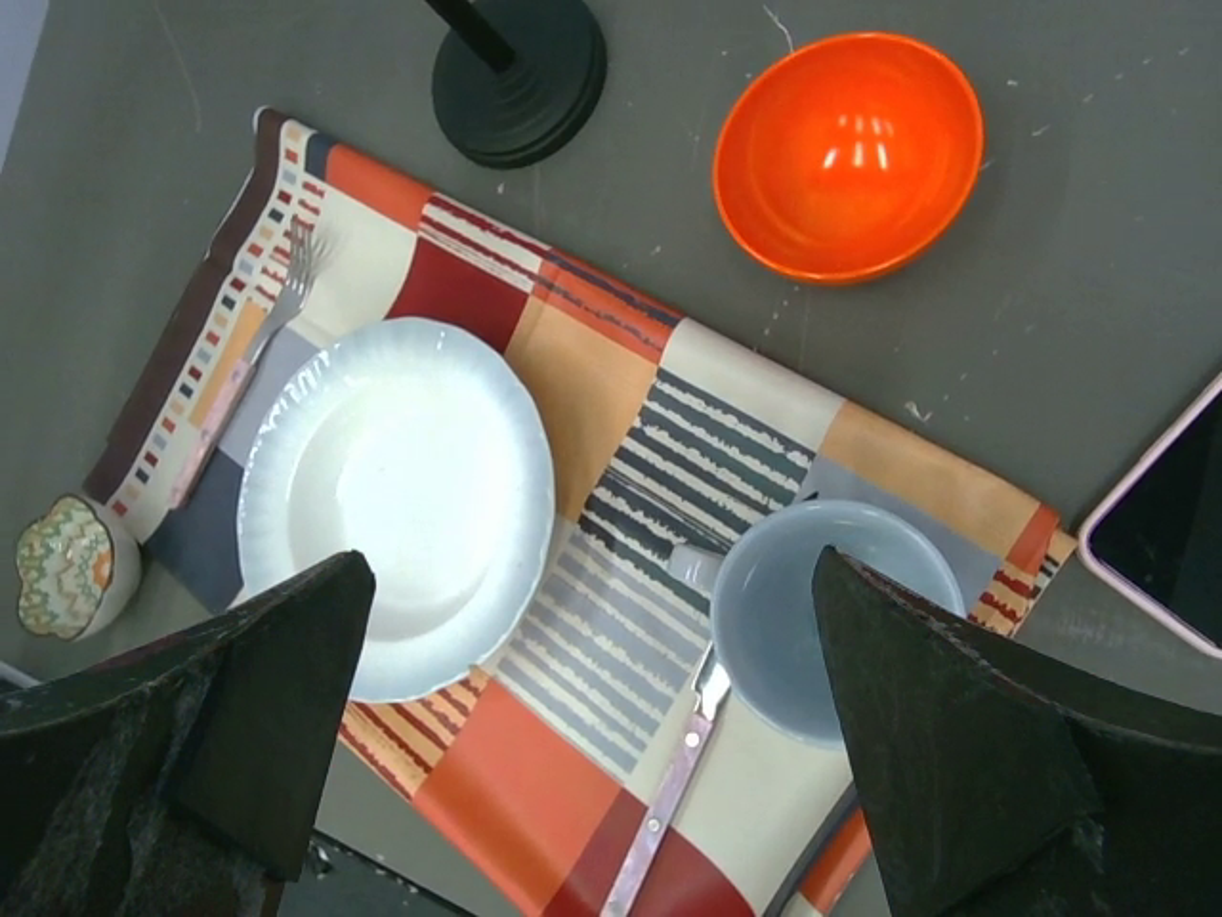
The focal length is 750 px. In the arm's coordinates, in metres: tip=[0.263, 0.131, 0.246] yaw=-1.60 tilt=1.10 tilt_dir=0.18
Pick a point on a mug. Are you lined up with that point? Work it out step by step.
Mug: at (757, 587)
Spot straight below the gripper: (736, 585)
Offset right in the picture ~ 0.005 m
Offset up in the picture ~ 0.000 m
Picture right, in the arm's axes = (cos(yaw), sin(yaw)) = (cos(-1.60), sin(-1.60)) = (-0.029, -1.000)
Picture up, in the arm's axes = (-sin(yaw), cos(yaw)) = (1.000, -0.029)
Move = offset right * picture right + offset up * picture up = 0.005 * (-0.029, -1.000) + 0.000 * (1.000, -0.029) = (0.000, -0.005) m
New position = tip + move = (0.263, 0.131) + (0.000, -0.005) = (0.263, 0.126) m
Length of the move = sqrt(0.000**2 + (-0.005)**2) = 0.005 m
Lined up (within 0.02 m)? 0.005 < 0.02, so yes
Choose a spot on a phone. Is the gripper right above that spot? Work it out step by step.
Phone: at (1152, 539)
Spot straight below the gripper: (736, 585)
Offset right in the picture ~ 0.154 m
Offset up in the picture ~ 0.020 m
Picture right, in the arm's axes = (cos(yaw), sin(yaw)) = (cos(-1.60), sin(-1.60)) = (-0.029, -1.000)
Picture up, in the arm's axes = (-sin(yaw), cos(yaw)) = (1.000, -0.029)
Move = offset right * picture right + offset up * picture up = 0.154 * (-0.029, -1.000) + 0.020 * (1.000, -0.029) = (0.016, -0.155) m
New position = tip + move = (0.263, 0.131) + (0.016, -0.155) = (0.279, -0.024) m
Length of the move = sqrt(0.016**2 + (-0.155)**2) = 0.156 m
Lined up (within 0.02 m)? 0.156 >= 0.02, so no
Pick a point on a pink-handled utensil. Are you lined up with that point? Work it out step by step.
Pink-handled utensil: at (298, 277)
Spot straight below the gripper: (736, 585)
Offset right in the picture ~ -0.309 m
Offset up in the picture ~ 0.206 m
Picture right, in the arm's axes = (cos(yaw), sin(yaw)) = (cos(-1.60), sin(-1.60)) = (-0.029, -1.000)
Picture up, in the arm's axes = (-sin(yaw), cos(yaw)) = (1.000, -0.029)
Move = offset right * picture right + offset up * picture up = -0.309 * (-0.029, -1.000) + 0.206 * (1.000, -0.029) = (0.215, 0.303) m
New position = tip + move = (0.263, 0.131) + (0.215, 0.303) = (0.478, 0.434) m
Length of the move = sqrt(0.215**2 + 0.303**2) = 0.372 m
Lined up (within 0.02 m)? 0.372 >= 0.02, so no
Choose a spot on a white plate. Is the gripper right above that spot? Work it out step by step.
White plate: at (401, 449)
Spot straight below the gripper: (736, 585)
Offset right in the picture ~ -0.211 m
Offset up in the picture ~ 0.081 m
Picture right, in the arm's axes = (cos(yaw), sin(yaw)) = (cos(-1.60), sin(-1.60)) = (-0.029, -1.000)
Picture up, in the arm's axes = (-sin(yaw), cos(yaw)) = (1.000, -0.029)
Move = offset right * picture right + offset up * picture up = -0.211 * (-0.029, -1.000) + 0.081 * (1.000, -0.029) = (0.087, 0.209) m
New position = tip + move = (0.263, 0.131) + (0.087, 0.209) = (0.350, 0.340) m
Length of the move = sqrt(0.087**2 + 0.209**2) = 0.226 m
Lined up (within 0.02 m)? 0.226 >= 0.02, so no
